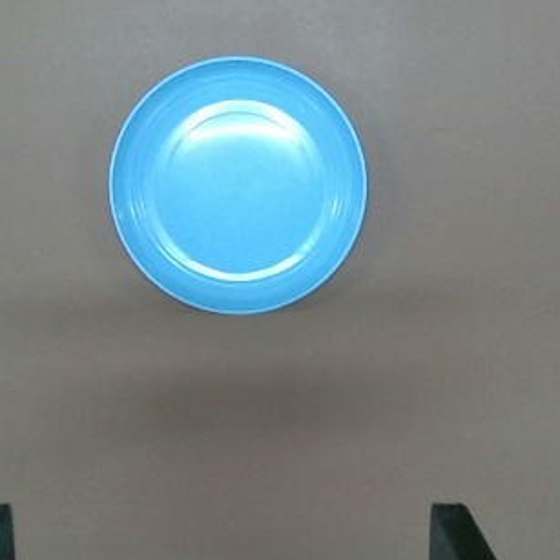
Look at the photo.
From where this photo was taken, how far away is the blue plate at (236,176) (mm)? 559 millimeters
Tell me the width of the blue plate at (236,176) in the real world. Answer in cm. 19.7 centimeters
